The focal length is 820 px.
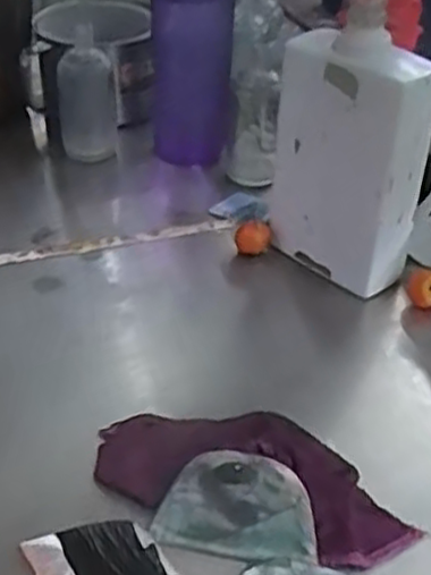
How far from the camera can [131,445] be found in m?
0.481

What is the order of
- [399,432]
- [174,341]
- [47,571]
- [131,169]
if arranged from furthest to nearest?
[131,169]
[174,341]
[399,432]
[47,571]

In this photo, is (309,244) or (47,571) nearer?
(47,571)

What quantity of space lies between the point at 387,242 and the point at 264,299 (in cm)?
10.7

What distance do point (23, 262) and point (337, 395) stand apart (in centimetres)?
26.9

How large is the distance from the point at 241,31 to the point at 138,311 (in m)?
0.365

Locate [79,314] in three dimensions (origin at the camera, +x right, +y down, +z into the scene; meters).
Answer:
(-0.099, 0.020, 0.592)

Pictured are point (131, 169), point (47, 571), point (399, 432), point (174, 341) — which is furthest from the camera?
point (131, 169)

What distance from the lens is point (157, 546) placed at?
0.431m

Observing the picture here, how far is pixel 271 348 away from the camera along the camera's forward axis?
610 millimetres

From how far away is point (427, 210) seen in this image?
63.9cm

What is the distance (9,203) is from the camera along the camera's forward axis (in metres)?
0.816

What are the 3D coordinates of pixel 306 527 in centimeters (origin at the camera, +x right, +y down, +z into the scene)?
(4.8, 12.7, 43.3)

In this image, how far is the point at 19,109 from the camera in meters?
0.813

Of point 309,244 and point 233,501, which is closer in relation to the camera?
point 233,501

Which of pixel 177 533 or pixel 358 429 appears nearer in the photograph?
pixel 177 533

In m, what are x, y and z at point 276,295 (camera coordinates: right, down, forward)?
(0.047, 0.006, 0.646)

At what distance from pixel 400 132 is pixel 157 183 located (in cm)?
27.3

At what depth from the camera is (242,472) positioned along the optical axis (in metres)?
0.444

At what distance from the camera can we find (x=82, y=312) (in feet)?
1.950

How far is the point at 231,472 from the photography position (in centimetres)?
44.5

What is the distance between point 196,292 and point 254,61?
0.216m

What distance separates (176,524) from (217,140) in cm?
43.4
